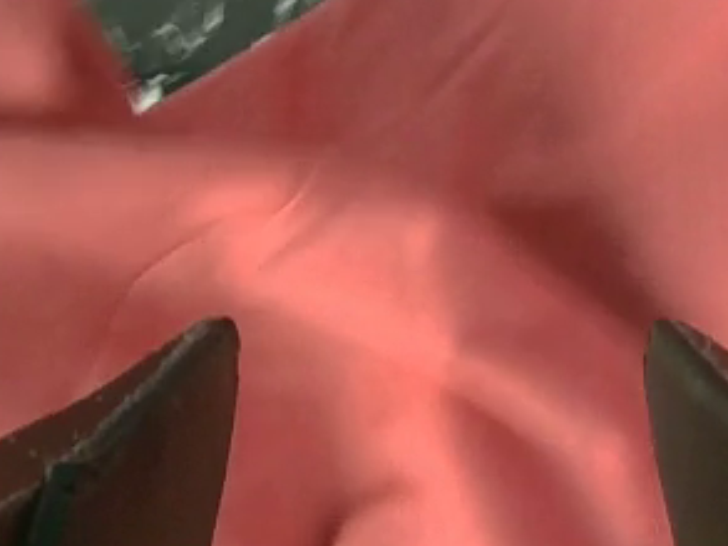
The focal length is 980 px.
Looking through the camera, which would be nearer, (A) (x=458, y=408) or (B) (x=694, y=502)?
(B) (x=694, y=502)

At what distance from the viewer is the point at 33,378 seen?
249 mm

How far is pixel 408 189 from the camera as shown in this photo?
25.2 centimetres

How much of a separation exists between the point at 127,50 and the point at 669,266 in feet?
0.781

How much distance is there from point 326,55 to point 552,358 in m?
0.115

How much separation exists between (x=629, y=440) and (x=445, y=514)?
0.172 feet

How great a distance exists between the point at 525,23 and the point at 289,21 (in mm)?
94

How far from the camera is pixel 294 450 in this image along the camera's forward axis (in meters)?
0.271

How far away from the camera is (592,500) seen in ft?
0.765

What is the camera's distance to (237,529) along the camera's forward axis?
274 mm

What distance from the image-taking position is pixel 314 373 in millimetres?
264

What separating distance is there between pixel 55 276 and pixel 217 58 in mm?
127

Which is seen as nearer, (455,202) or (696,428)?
(696,428)

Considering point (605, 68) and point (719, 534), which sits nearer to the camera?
point (719, 534)

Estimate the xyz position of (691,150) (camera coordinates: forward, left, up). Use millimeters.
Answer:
(226, -79, 29)

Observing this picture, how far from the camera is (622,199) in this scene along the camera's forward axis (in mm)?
239

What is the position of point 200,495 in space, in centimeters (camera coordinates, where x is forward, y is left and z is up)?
(12.9, 2.1, -2.8)

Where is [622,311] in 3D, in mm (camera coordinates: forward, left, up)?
(239, -64, -10)

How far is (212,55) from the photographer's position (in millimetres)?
347

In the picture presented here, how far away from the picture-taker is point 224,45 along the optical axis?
0.343 metres
